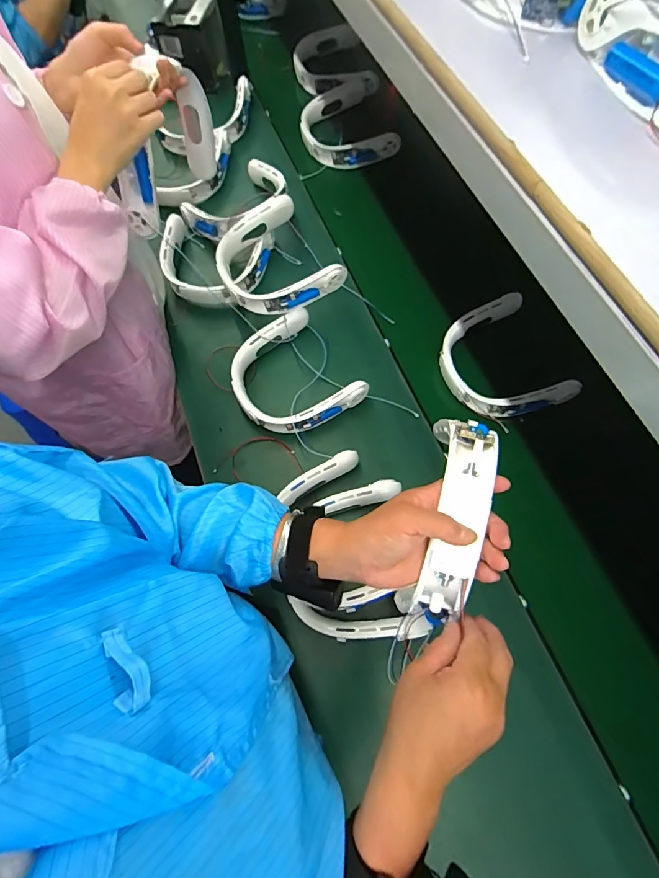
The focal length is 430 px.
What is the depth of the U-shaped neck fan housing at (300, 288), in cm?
85.4
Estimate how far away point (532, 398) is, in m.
0.79
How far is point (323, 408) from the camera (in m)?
0.79
